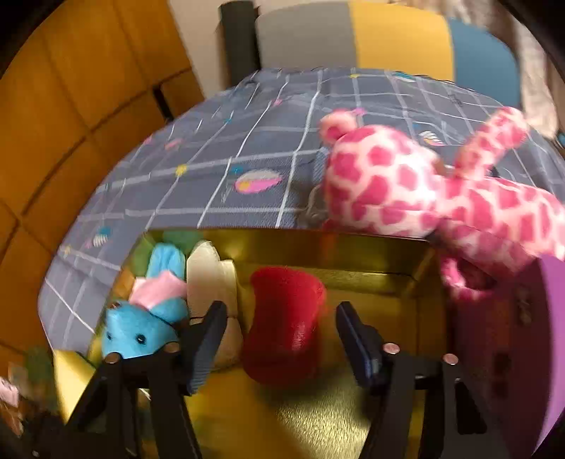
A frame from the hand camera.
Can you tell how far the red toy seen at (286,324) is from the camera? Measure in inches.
Roughly 5.3 inches.
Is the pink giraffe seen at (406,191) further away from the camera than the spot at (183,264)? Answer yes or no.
no
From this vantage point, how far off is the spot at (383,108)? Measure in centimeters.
Close to 35.7 centimeters.
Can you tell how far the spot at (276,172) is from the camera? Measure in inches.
Estimated at 10.9 inches.
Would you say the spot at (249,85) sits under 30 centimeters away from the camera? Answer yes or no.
no
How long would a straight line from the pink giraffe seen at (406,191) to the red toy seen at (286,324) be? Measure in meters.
~0.112 meters
